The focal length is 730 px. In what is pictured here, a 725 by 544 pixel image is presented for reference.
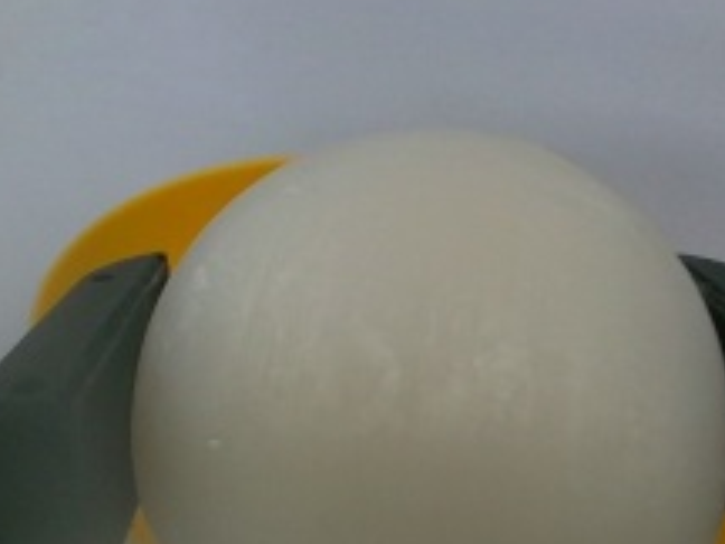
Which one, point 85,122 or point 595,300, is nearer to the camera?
point 595,300

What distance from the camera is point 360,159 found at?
0.272ft

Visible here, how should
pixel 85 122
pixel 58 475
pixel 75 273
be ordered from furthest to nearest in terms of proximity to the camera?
pixel 85 122
pixel 75 273
pixel 58 475

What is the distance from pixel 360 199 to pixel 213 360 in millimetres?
23

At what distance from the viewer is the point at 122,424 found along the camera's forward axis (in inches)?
3.07

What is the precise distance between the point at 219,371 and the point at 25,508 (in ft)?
0.07

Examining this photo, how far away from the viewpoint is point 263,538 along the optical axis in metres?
0.07

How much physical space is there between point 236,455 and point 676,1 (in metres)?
0.18

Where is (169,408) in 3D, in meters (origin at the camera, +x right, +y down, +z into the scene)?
(-0.020, 0.014, 0.076)

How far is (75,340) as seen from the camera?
75mm

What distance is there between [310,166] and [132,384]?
0.104ft

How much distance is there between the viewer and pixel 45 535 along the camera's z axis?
0.07m

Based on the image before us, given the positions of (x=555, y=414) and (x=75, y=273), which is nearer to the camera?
(x=555, y=414)

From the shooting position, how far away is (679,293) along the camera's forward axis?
3.19 inches

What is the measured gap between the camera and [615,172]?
0.18m

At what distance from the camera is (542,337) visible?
2.78 inches

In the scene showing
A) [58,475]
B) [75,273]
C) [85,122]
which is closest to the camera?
[58,475]

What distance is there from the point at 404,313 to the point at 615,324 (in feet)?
0.07

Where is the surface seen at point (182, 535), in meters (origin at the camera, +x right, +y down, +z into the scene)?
(-0.018, 0.027, 0.075)

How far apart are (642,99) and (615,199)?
112mm

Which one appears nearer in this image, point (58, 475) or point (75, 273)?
point (58, 475)

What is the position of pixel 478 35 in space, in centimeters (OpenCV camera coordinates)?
(3.1, -6.4, 19.6)

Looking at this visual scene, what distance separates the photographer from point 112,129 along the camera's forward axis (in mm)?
203
